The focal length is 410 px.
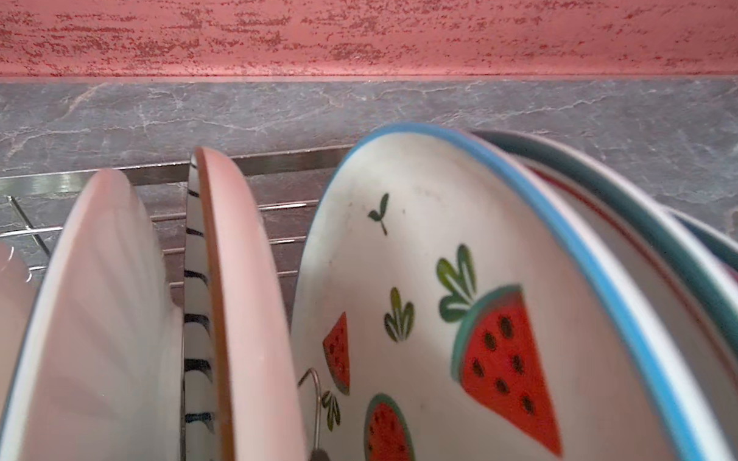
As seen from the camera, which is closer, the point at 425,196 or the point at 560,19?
the point at 425,196

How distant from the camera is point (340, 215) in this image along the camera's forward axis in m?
0.178

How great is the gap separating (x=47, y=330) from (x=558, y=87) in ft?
1.520

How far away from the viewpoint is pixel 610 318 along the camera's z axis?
70mm

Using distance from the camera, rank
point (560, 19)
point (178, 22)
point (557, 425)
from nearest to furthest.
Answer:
1. point (557, 425)
2. point (178, 22)
3. point (560, 19)

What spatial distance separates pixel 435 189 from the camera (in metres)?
0.122

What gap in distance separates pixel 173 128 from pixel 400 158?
0.978 feet

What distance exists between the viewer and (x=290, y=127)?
1.221ft

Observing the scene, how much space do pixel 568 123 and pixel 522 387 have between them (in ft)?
1.200

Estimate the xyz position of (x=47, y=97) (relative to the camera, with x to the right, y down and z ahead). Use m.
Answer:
(-0.319, -0.126, 0.352)

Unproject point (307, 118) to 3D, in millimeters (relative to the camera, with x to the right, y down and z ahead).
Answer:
(-60, -98, 381)

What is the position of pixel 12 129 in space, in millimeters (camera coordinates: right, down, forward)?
(-335, -91, 326)

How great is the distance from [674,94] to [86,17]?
554 millimetres

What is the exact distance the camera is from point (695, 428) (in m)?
0.061

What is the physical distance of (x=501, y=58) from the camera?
45.6 centimetres

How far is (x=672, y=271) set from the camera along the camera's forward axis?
8.3 centimetres

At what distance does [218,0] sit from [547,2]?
0.294m

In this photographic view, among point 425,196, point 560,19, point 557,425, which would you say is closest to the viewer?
point 557,425

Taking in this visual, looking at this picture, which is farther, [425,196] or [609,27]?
[609,27]

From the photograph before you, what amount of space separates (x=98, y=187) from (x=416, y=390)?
0.109 m

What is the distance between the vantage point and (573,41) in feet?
1.481

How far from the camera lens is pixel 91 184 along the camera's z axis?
0.286 ft

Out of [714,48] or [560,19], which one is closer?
[560,19]
